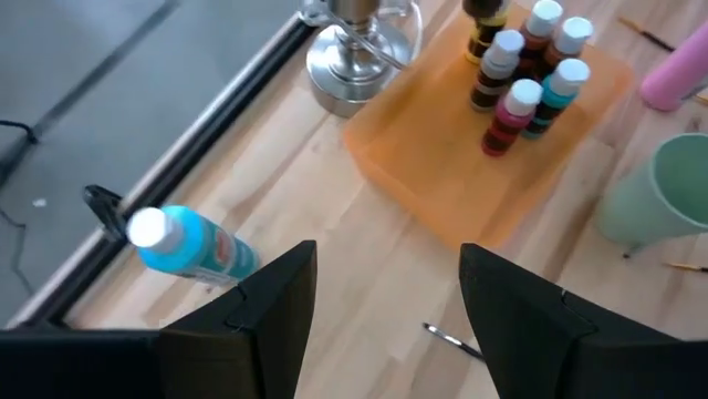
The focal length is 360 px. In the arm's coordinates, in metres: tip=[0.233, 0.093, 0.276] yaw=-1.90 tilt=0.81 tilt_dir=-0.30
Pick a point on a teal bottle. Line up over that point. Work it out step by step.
Teal bottle: at (186, 244)
Spot straight below the gripper: (376, 344)
Error right in the image ≈ -0.135 m
Error up in the image ≈ 0.054 m
Image right, in the arm's axes = (cos(yaw), sin(yaw)) = (cos(-1.90), sin(-1.90)) = (-0.323, -0.946)
Image up, in the arm's axes = (-sin(yaw), cos(yaw)) = (0.946, -0.323)
Move = error right × image right + error up × image up = -0.135 × (-0.323, -0.946) + 0.054 × (0.946, -0.323) = (0.095, 0.110) m
Goal = tip + move = (0.233, 0.093) + (0.095, 0.110) = (0.328, 0.203) m
Distance to move = √(0.095² + 0.110²) = 0.145 m
Lined up before moving (within 0.02 m)? 0.145 ≥ 0.02, so no
